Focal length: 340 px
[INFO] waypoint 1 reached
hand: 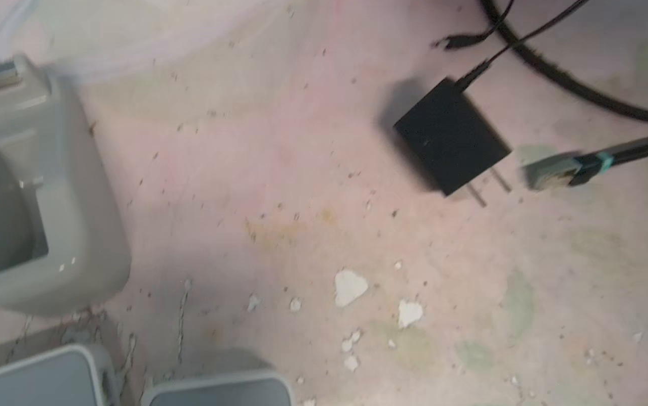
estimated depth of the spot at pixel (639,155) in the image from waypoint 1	10.1 inches
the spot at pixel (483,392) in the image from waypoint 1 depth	7.7 inches
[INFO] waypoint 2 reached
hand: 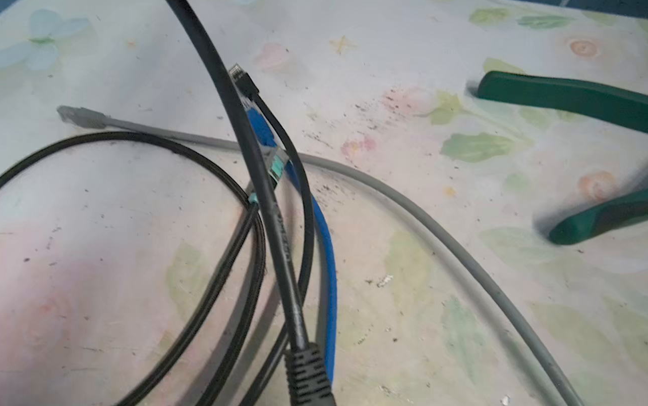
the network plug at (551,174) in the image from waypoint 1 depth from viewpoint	9.3 inches
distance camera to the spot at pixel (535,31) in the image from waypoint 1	11.1 inches
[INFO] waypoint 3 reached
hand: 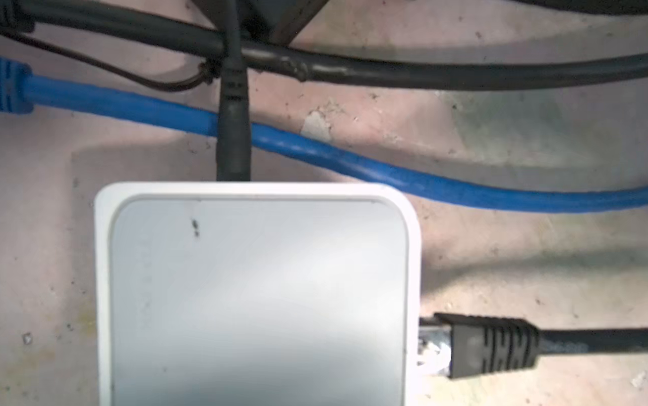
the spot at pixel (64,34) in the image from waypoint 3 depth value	3.5 inches
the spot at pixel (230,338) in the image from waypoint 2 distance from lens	7.3 inches
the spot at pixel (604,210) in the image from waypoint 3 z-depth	5.1 inches
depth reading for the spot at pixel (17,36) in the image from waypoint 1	7.6 inches
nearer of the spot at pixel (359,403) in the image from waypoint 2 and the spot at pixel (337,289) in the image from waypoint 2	The spot at pixel (359,403) in the image from waypoint 2
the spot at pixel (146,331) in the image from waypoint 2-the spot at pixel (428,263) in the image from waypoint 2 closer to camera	The spot at pixel (146,331) in the image from waypoint 2
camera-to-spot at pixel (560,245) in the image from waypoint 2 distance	9.6 inches
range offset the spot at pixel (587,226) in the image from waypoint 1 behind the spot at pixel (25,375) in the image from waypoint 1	4.7 inches
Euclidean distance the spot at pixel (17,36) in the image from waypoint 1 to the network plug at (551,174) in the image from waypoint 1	13.4 inches
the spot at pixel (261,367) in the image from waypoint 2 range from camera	6.6 inches
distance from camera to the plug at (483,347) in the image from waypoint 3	3.5 inches
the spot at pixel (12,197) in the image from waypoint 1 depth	5.1 inches
